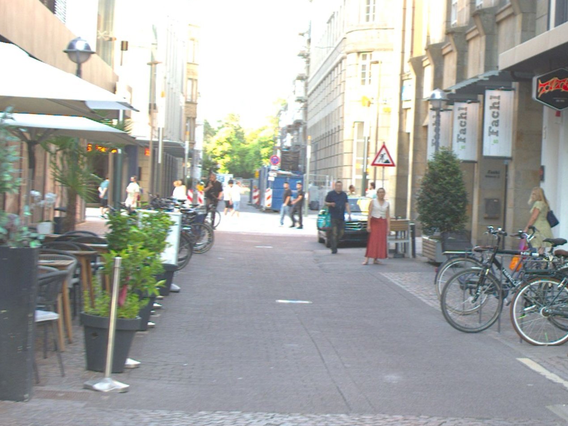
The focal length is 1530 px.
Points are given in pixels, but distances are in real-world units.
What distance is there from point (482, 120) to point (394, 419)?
28.1m

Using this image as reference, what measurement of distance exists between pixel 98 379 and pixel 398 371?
287 centimetres

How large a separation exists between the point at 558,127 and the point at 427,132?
21923 millimetres

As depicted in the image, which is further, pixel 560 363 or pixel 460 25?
pixel 460 25

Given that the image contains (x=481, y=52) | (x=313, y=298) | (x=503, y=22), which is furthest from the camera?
(x=481, y=52)

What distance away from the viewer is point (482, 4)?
42.4m

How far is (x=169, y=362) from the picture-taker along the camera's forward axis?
13373mm

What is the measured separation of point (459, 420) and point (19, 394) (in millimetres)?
2957

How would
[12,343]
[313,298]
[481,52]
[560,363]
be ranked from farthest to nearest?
[481,52]
[313,298]
[560,363]
[12,343]

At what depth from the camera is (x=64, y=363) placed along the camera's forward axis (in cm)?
1264

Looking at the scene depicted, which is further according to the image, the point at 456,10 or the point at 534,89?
the point at 456,10

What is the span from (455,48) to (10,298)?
38.1 meters

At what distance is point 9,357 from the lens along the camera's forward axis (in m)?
10.0

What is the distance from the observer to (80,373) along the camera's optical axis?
1204cm

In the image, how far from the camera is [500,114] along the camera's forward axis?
109 ft

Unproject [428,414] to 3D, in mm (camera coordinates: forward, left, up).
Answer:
(10718, -1012, -1400)

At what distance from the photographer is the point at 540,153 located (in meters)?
32.7

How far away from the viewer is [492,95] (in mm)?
37178

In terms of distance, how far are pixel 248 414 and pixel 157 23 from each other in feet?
226

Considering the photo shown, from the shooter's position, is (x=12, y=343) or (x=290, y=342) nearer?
(x=12, y=343)

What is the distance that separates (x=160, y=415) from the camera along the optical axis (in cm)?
1018

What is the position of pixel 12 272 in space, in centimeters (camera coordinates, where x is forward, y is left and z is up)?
(994, 176, -38)

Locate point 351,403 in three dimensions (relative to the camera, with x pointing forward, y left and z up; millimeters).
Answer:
(11056, -487, -1364)
